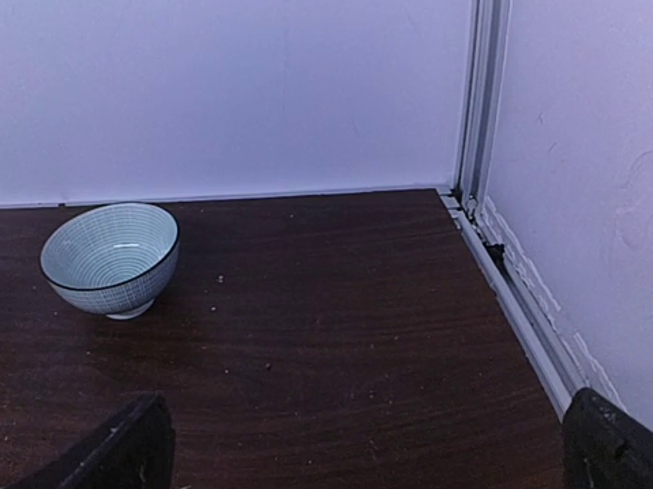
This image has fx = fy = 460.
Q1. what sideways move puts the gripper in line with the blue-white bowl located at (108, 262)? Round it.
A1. left: 21cm

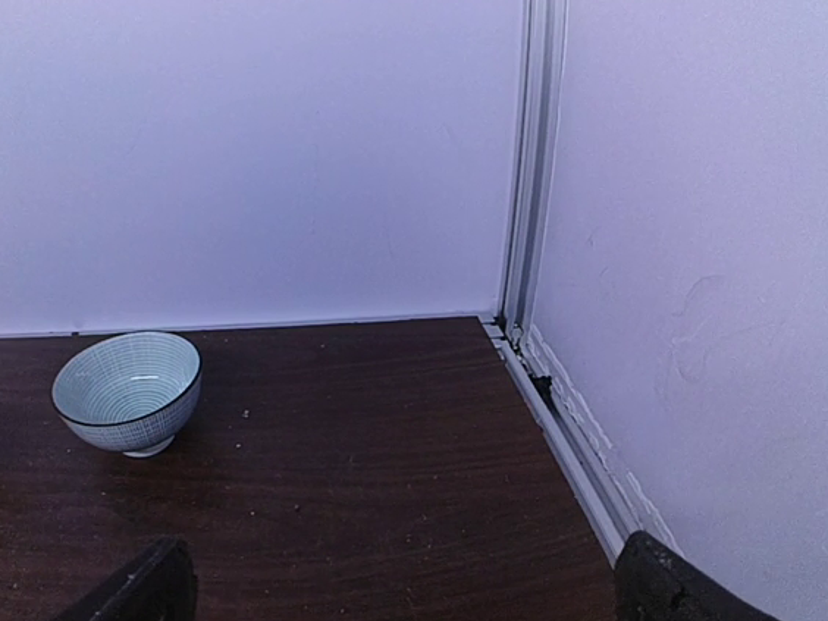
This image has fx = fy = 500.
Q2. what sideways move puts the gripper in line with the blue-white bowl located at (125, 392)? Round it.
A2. left: 21cm

